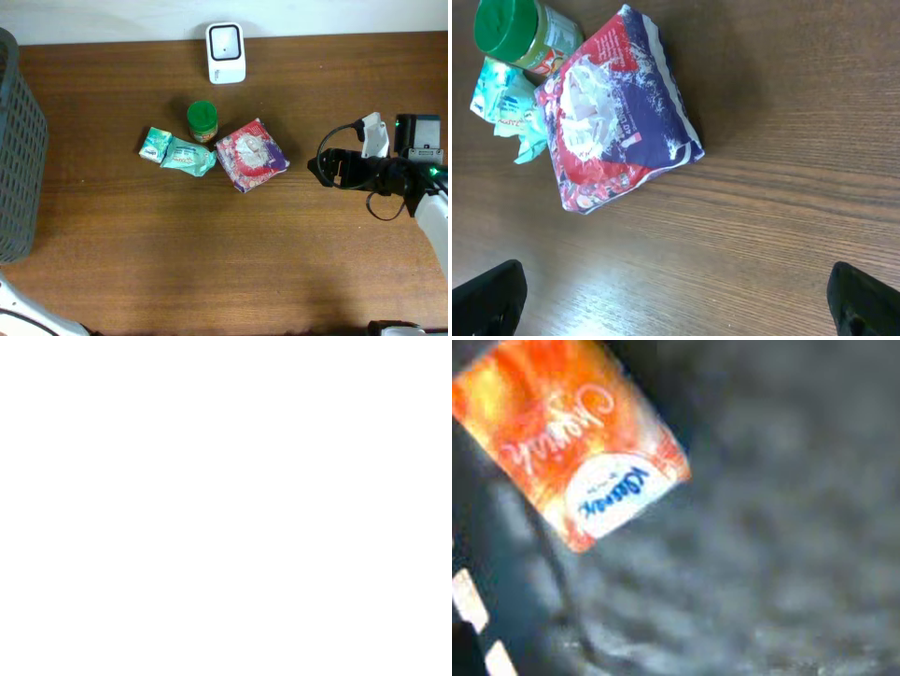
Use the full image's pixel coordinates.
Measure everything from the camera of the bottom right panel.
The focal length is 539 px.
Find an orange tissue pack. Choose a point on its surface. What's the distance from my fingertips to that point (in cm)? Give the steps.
Where the fingertips would meet: pixel (733, 649), depth ≈ 9.5 cm
Orange tissue pack: pixel (563, 426), depth ≈ 17.6 cm
Ahead = object depth - fingertip depth = 17.6 - 9.5 = 8.1 cm
Right of the fingertips ≈ -5.7 cm
Down from the fingertips ≈ -4.4 cm
Straight-line distance = sqrt(ahead^2 + right^2 + down^2) = sqrt(8.1^2 + (-5.7)^2 + (-4.4)^2) = 10.8 cm
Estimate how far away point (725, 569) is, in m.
0.229
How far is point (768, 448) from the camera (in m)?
0.210
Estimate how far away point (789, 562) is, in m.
0.229
